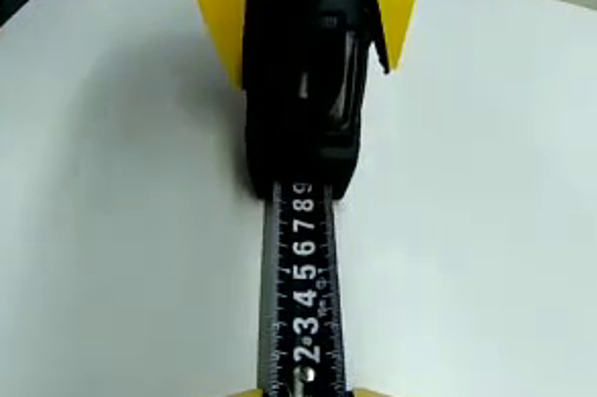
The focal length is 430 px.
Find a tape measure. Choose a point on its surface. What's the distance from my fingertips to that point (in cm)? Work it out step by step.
Where the fingertips would meet: at (329, 387), depth ≈ 12.5 cm
Tape measure: at (304, 385), depth ≈ 11.9 cm
Forward = object depth - fingertip depth = 11.9 - 12.5 = -0.6 cm
Right of the fingertips ≈ -0.8 cm
Down from the fingertips ≈ -0.4 cm
Distance = sqrt(forward^2 + right^2 + down^2) = sqrt((-0.6)^2 + (-0.8)^2 + (-0.4)^2) = 1.1 cm
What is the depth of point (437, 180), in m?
0.20
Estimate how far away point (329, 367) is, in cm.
12.4
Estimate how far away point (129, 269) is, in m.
0.16
